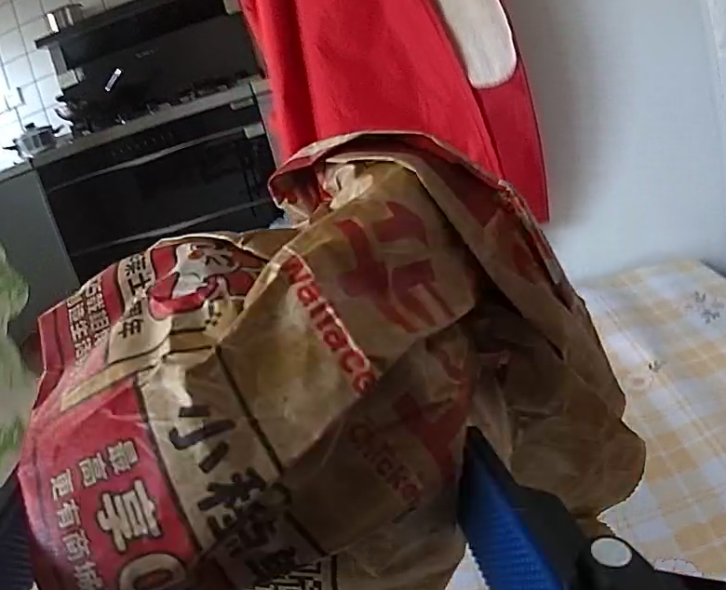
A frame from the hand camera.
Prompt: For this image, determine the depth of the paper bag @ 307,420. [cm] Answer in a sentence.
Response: In this image, the depth of the paper bag @ 307,420 is roughly 8.5 centimetres.

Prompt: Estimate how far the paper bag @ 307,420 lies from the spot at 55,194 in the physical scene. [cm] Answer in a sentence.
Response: Between the spot at 55,194 and the paper bag @ 307,420, the distance is 225.7 centimetres.

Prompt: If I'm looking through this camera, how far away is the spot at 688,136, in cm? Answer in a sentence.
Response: Seen from the camera, the spot at 688,136 lies at a depth of 63.7 centimetres.

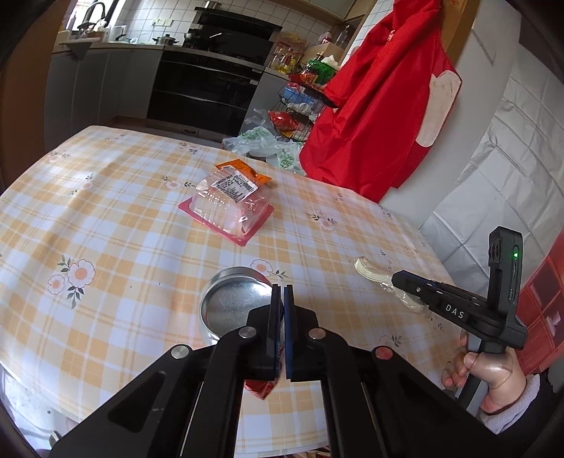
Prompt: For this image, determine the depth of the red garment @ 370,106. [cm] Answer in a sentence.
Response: In this image, the depth of the red garment @ 370,106 is roughly 47.8 centimetres.

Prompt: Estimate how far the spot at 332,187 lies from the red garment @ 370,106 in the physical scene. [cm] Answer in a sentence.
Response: Between the red garment @ 370,106 and the spot at 332,187, the distance is 27.3 centimetres.

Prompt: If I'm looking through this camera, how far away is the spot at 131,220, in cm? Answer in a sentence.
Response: Seen from the camera, the spot at 131,220 lies at a depth of 25.4 centimetres.

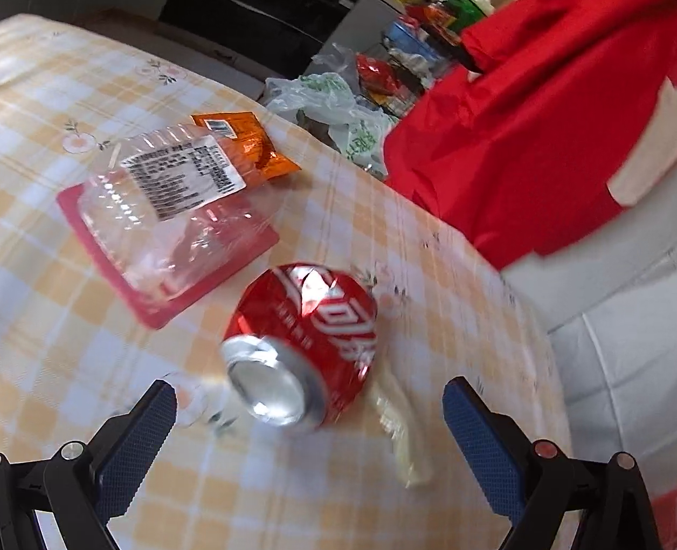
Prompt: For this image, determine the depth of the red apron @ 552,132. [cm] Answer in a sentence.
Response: In this image, the depth of the red apron @ 552,132 is roughly 35.3 centimetres.

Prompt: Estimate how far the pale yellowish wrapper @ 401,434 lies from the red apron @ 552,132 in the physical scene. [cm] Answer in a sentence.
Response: Between the red apron @ 552,132 and the pale yellowish wrapper @ 401,434, the distance is 41.7 centimetres.

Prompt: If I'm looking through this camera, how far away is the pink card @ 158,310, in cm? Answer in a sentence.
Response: Seen from the camera, the pink card @ 158,310 lies at a depth of 17.7 centimetres.

